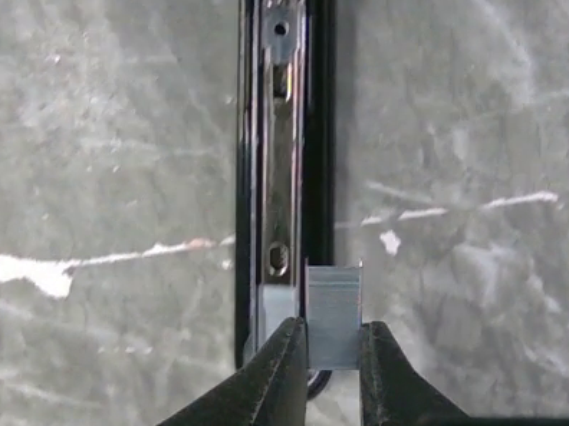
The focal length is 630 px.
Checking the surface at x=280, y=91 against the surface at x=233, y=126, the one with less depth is the surface at x=280, y=91.
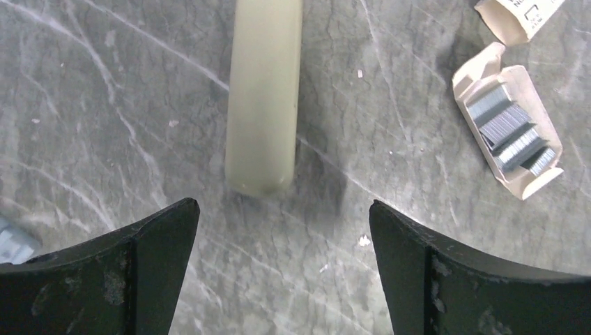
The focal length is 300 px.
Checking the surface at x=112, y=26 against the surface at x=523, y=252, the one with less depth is the surface at x=112, y=26.
